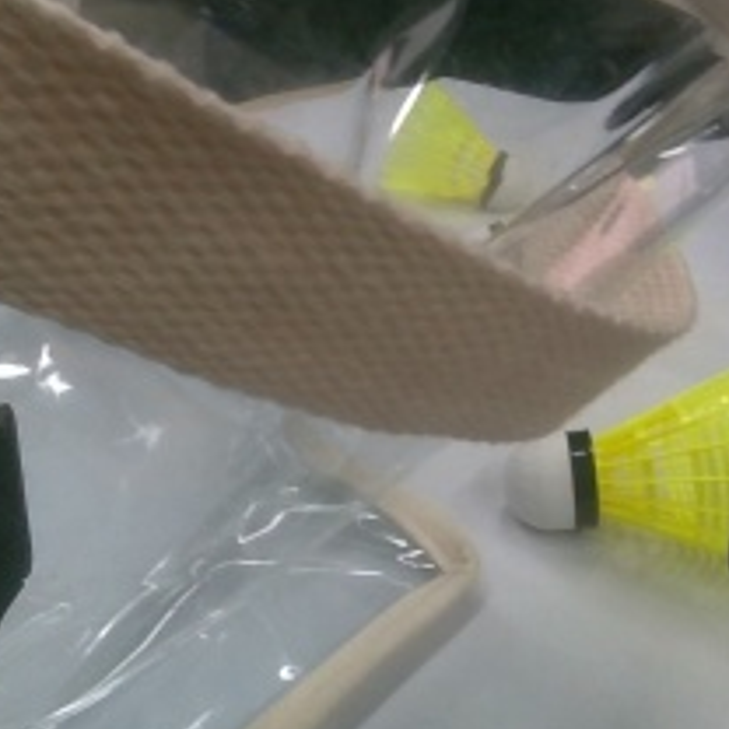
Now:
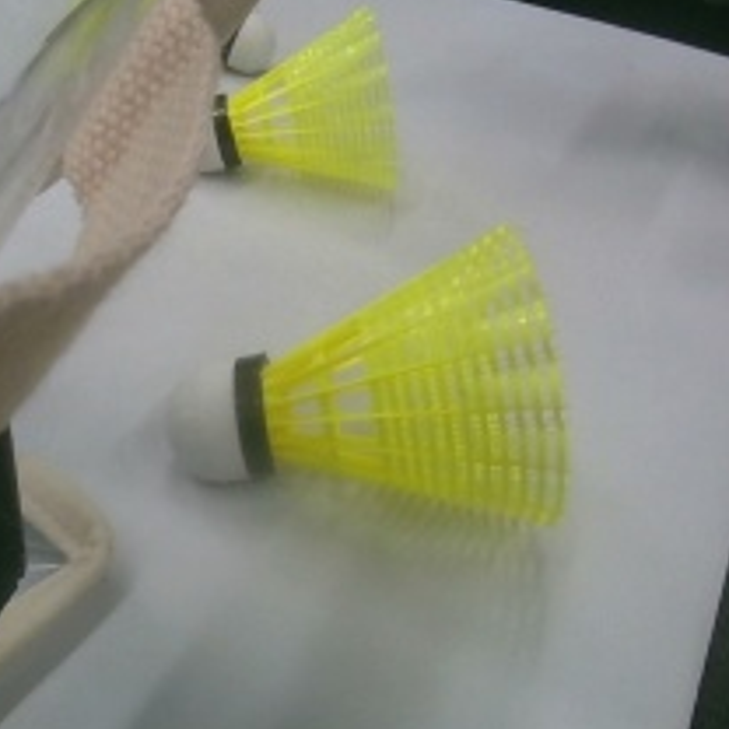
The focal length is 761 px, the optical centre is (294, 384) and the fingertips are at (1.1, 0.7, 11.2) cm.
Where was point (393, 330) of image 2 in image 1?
[709, 413]
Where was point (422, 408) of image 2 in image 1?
out of view
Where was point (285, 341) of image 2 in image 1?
[602, 422]
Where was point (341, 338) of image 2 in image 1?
[659, 418]
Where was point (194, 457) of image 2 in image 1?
[529, 505]
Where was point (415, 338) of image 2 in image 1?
out of view
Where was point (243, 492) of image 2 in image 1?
[564, 540]
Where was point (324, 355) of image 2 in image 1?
[644, 431]
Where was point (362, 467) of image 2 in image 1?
[675, 524]
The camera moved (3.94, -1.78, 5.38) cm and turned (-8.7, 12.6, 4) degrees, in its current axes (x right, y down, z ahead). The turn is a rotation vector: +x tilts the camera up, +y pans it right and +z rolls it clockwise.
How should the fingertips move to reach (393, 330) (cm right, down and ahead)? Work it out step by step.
Same point in image 1: (709, 413)
Lens distortion: small
Without the rotation = (709, 413) rotated by (8.7, -12.6, -4) degrees = (512, 278)
Shift in x = 512 - 393 = 119 px
Pixels from centre = 512 - 294 = 218 px
Depth = (focal length · move right - pixels from centre · move ahead) / shift = (761 · 3.94 - 218 · 5.38) / 119 = (2998.34 - 1172.84) / 119 = 1825.5 / 119 = 15.3 cm
Right of the camera = (x - centre x) · depth / focal length = (393 - 294) · 15.3 / 761 = 2.0 cm
Down from the camera = (y - centre y) · depth / focal length = (330 - 384) · 15.3 / 761 = -1.1 cm
From the fingertips = (right, down, depth) - fingertips = (2.0, -1.1, 15.3) - (1.1, 0.7, 11.2) = (0.9, -1.8, 4.1) cm
If I closed now, would that point be between the fingertips? no
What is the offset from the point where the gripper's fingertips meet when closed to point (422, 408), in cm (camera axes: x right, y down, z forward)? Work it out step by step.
Same point in image 1: out of view, so can't triangulate
Depth by eye ≈ 14.5 cm
Right of the camera = (x - centre x) · depth / focal length = (422 - 294) · 14.5 / 761 = 2.4 cm
Down from the camera = (y - centre y) · depth / focal length = (408 - 384) · 14.5 / 761 = 0.5 cm
From the fingertips = (right, down, depth) - fingertips = (2.4, 0.5, 14.5) - (1.1, 0.7, 11.2) = (1.3, -0.2, 3.3) cm
If I closed now, would that point be between the fingertips? no
